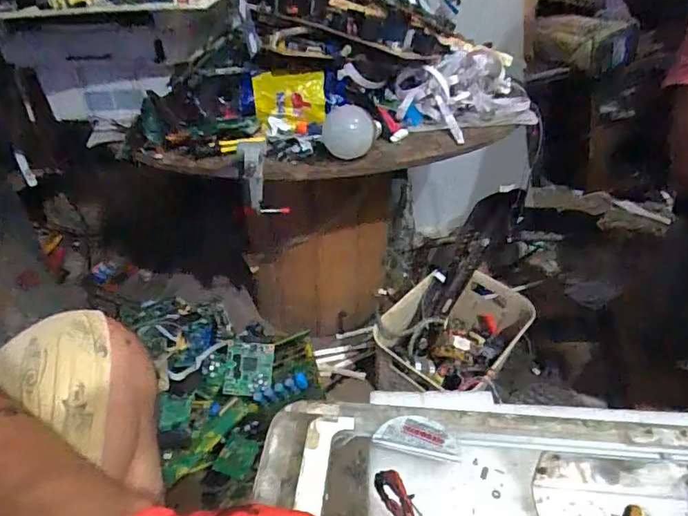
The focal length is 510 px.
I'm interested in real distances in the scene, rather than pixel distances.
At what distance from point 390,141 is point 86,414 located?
50.4 cm

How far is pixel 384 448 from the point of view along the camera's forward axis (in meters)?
0.494

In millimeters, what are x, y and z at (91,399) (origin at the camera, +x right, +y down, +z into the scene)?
(-200, 113, 402)

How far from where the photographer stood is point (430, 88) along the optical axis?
2.411 feet

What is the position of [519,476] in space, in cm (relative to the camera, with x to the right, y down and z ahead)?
(17.0, 21.1, 49.0)

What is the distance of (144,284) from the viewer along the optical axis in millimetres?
1351

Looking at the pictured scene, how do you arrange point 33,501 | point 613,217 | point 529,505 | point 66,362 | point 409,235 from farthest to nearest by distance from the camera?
1. point 613,217
2. point 409,235
3. point 529,505
4. point 66,362
5. point 33,501

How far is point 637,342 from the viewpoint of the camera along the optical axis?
100.1 centimetres

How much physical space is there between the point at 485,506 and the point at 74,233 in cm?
124.3

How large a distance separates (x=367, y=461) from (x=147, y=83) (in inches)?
23.60

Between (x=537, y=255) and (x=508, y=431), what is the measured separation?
90.7 cm

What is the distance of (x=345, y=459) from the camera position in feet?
1.604

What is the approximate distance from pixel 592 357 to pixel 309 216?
2.138 feet

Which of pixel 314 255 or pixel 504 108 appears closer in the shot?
pixel 504 108

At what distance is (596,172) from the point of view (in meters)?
1.718

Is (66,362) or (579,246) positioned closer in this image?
(66,362)

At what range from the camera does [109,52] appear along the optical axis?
2.404 feet

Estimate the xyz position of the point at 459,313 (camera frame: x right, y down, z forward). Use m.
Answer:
(0.229, 0.112, 1.019)

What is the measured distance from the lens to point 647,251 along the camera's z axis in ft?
3.989

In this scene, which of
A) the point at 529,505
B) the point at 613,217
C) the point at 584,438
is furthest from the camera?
the point at 613,217

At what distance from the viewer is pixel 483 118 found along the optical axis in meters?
0.768

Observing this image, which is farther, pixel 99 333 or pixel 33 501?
pixel 99 333
